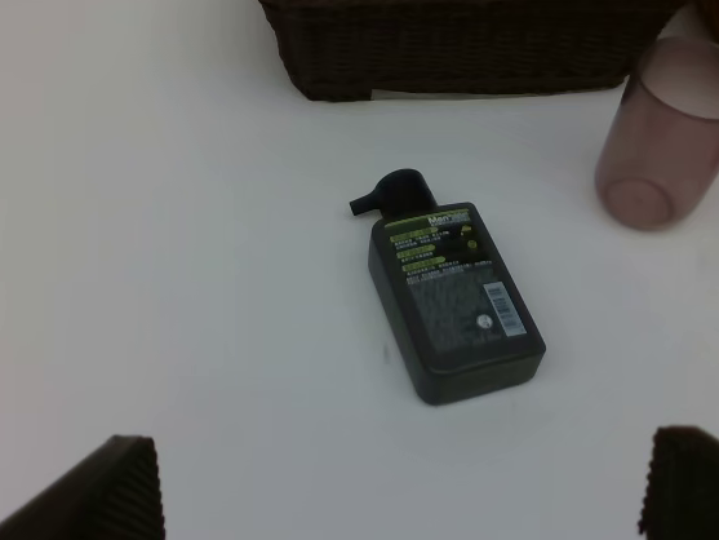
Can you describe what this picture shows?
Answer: A dark pump bottle lies on a white surface near a translucent pink cup and a dark woven basket, with dark gripper tips at the lower corners.
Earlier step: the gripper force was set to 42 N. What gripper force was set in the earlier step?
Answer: The gripper force was set to 42 N.
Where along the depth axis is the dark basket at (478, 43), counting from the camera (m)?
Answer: about 0.493 metres
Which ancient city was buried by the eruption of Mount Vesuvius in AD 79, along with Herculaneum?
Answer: Pompeii
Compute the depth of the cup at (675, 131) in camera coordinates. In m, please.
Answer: about 0.405 metres
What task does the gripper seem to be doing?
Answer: Probably reaching to pick something up
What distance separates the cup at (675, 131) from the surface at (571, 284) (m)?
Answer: about 0.102 metres
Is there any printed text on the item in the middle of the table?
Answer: Yes, there is printed text on its label.
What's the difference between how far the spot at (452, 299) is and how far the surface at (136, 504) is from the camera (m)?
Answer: about 0.283 metres
